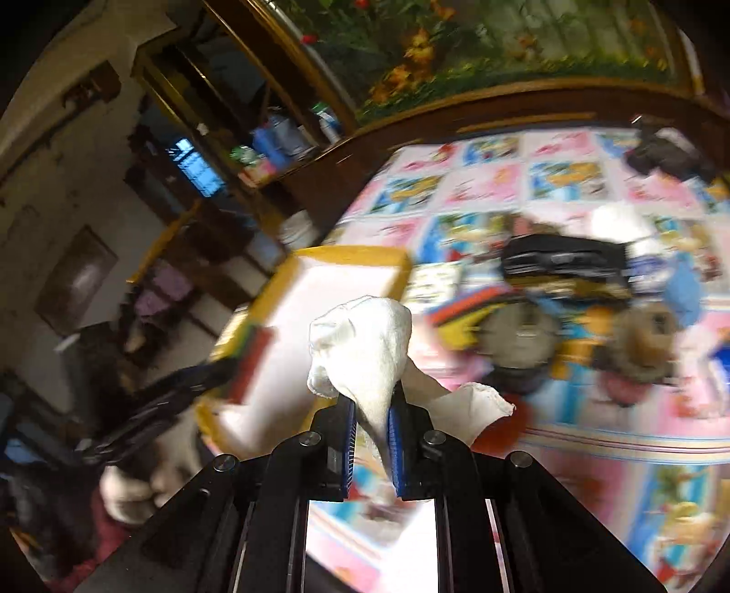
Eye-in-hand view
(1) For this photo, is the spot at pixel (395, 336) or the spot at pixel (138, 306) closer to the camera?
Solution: The spot at pixel (395, 336).
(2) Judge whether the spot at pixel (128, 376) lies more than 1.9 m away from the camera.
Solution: Yes.
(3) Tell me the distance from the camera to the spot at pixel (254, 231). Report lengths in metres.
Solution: About 3.12 m.
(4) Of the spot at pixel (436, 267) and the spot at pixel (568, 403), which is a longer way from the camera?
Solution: The spot at pixel (436, 267).
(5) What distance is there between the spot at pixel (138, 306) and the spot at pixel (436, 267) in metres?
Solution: About 3.96 m.
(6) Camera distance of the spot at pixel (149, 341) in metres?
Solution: About 2.96 m.
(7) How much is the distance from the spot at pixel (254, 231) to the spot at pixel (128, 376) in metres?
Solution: About 2.57 m.
